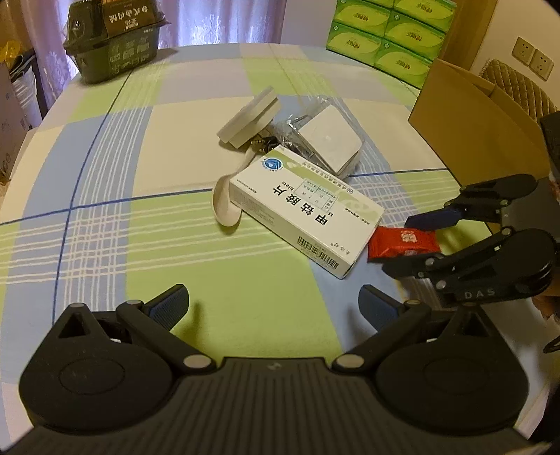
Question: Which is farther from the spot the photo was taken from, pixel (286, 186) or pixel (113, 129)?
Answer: pixel (113, 129)

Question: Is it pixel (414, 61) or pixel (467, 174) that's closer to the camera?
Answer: pixel (467, 174)

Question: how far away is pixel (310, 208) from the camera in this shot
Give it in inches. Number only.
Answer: 8.2

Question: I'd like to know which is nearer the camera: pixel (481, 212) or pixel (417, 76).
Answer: pixel (481, 212)

